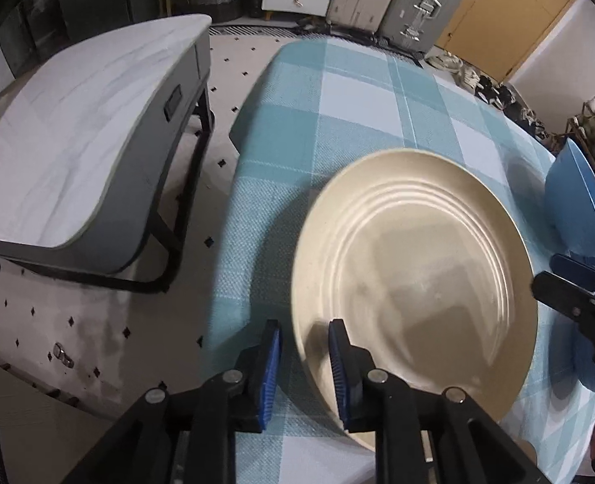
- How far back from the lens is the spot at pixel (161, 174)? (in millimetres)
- 391 mm
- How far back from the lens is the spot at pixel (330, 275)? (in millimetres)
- 136 mm
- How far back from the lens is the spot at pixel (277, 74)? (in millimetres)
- 198 mm
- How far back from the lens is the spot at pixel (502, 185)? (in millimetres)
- 209 mm
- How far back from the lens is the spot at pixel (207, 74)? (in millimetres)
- 506 mm
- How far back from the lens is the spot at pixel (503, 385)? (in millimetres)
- 120 mm
